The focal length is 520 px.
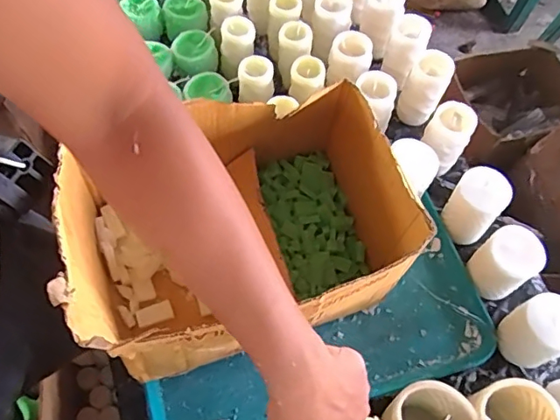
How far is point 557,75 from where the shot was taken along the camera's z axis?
57.62 inches

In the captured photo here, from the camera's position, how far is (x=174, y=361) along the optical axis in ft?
1.847

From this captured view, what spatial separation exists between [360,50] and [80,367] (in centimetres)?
89.2

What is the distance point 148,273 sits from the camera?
635mm

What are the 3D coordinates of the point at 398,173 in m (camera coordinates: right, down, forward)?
(0.128, -0.039, 0.559)

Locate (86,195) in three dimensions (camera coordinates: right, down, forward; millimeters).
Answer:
(-235, -18, 626)

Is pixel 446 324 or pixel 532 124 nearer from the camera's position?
pixel 446 324

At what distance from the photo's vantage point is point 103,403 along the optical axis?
1.136m

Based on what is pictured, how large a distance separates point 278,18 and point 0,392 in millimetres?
630

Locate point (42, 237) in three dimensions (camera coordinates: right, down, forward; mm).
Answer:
(-274, 32, 594)

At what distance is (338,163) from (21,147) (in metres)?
0.379

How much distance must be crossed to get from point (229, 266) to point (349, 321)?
34.5 centimetres

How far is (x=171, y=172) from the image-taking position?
0.343m

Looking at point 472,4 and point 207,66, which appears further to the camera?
point 472,4

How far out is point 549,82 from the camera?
147.5 cm

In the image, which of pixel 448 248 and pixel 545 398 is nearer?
pixel 545 398

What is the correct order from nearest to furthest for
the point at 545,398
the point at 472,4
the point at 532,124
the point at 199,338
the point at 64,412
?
the point at 199,338 < the point at 545,398 < the point at 64,412 < the point at 532,124 < the point at 472,4

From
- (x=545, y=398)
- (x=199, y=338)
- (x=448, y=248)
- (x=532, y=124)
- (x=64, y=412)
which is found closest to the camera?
(x=199, y=338)

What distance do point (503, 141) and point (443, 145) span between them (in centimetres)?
72.5

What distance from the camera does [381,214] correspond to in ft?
2.026

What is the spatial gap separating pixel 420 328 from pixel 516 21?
1484 mm

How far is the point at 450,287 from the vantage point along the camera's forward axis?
2.288 ft

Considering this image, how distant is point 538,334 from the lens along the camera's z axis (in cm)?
59.8
